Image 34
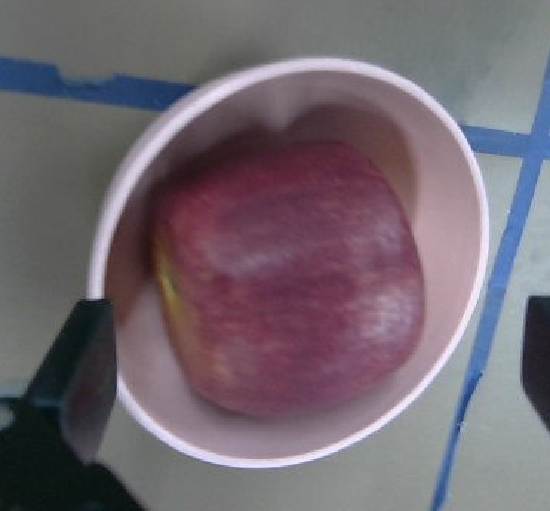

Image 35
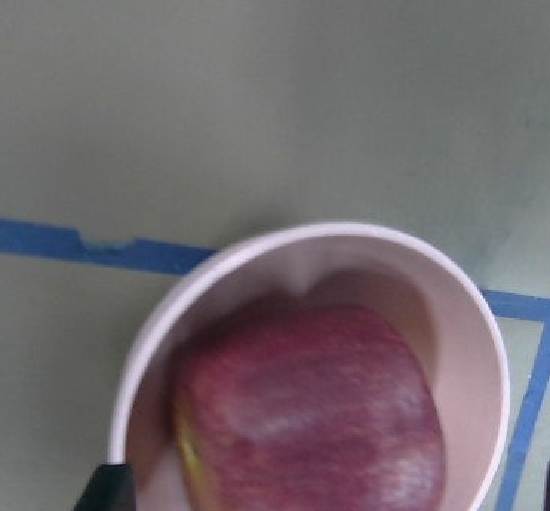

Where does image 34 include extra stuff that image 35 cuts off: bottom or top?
bottom
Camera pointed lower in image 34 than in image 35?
yes
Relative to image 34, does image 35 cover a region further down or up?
up
